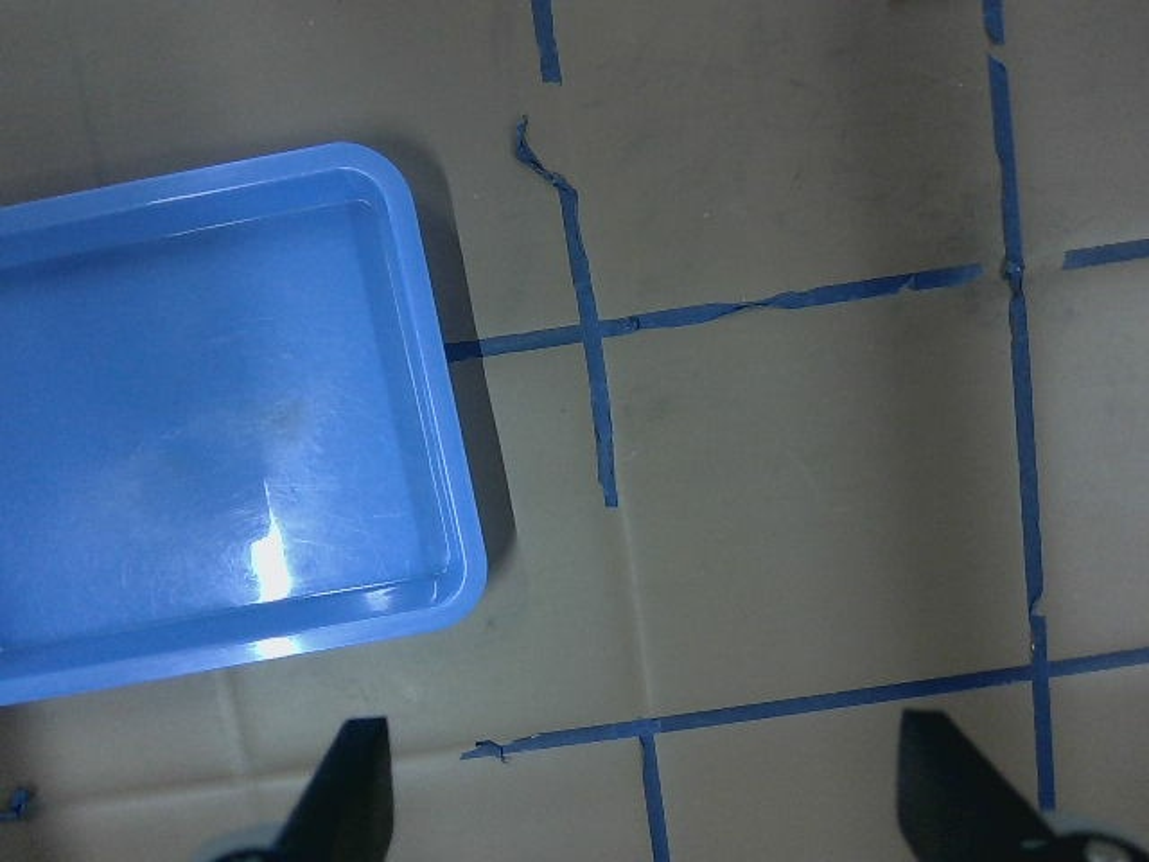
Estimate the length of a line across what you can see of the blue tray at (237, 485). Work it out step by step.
Physical size ≈ 26.4 cm
Opposite edges: (163, 177), (248, 662)
Size in the image = sqrt((248 - 163)^2 + (662 - 177)^2) = 492 px
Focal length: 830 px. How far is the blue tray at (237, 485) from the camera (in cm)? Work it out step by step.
Depth = focal length * physical size / size in the image = 830 * 26.4 / 492 = 44.5 cm
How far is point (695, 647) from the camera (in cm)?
49.2
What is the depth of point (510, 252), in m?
0.459
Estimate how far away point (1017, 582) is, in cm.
48.6
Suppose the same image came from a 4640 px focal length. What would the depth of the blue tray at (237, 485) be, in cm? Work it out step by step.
Depth = focal length * physical size / size in the image = 4640 * 26.4 / 492 = 249.0 cm
